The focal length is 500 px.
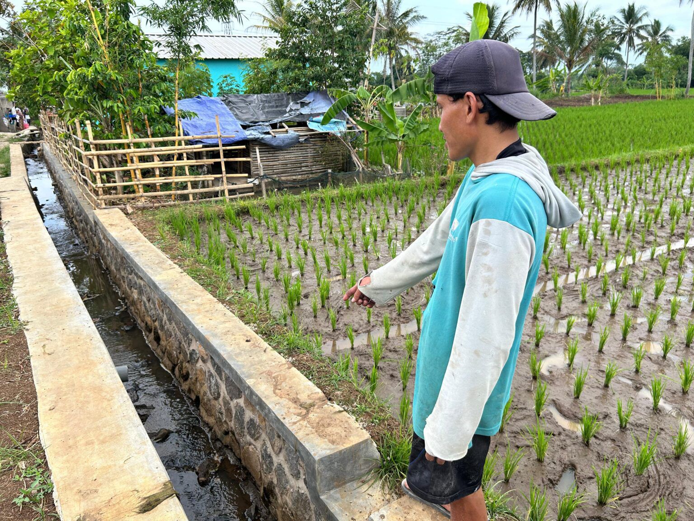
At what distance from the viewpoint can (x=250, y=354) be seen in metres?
2.76

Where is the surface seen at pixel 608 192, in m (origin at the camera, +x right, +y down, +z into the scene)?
(3.52, -0.91, 6.70)

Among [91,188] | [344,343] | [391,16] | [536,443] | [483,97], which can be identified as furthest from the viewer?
[391,16]

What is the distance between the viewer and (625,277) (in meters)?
4.15

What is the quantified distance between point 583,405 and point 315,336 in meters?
1.68

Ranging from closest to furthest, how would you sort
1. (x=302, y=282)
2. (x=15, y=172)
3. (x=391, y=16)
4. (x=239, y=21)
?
(x=302, y=282) → (x=239, y=21) → (x=15, y=172) → (x=391, y=16)

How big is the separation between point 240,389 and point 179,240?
10.1ft

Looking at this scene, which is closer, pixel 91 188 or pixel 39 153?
pixel 91 188

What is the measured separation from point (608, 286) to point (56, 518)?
13.4ft

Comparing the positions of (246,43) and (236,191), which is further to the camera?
(246,43)

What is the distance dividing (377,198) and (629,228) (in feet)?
10.3

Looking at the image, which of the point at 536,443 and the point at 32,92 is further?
the point at 32,92

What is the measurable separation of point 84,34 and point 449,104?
23.6 feet

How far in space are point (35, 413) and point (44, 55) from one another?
8.25 meters

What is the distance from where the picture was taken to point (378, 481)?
2014 mm

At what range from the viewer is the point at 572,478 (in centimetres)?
229

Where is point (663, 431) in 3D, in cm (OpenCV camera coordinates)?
(160, 87, 252)

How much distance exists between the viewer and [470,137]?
1.26m

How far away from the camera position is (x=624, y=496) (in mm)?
2152

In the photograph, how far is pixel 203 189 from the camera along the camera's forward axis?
7.14m

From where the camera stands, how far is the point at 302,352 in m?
2.98

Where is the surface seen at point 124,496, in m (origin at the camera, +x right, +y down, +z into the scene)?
(-0.88, 0.93, 1.96)

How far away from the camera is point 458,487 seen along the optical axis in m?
1.37
